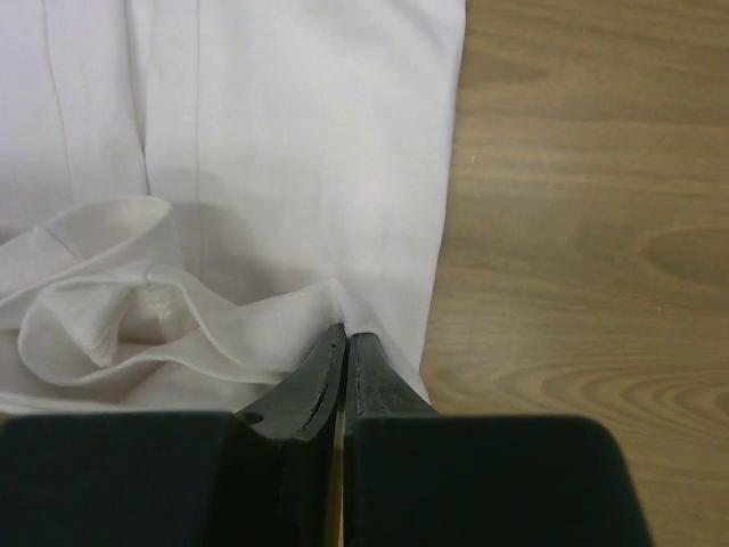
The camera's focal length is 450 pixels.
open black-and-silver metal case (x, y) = not found
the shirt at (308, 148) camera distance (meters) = 0.179
